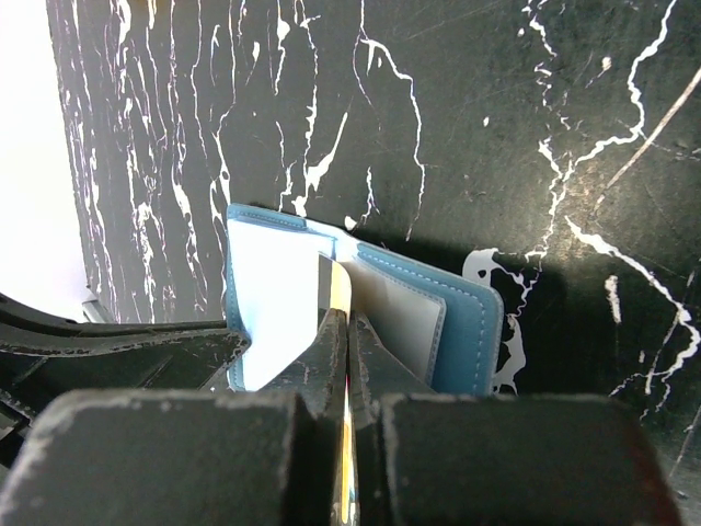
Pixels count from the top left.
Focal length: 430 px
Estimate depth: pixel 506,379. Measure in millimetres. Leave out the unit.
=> 124
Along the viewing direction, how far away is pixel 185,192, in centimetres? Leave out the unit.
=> 26.6
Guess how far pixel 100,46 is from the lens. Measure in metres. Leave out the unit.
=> 0.338
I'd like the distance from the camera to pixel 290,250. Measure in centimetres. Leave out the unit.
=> 17.9
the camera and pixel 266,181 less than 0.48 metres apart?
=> yes
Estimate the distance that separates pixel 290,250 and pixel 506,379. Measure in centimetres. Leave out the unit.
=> 9.8
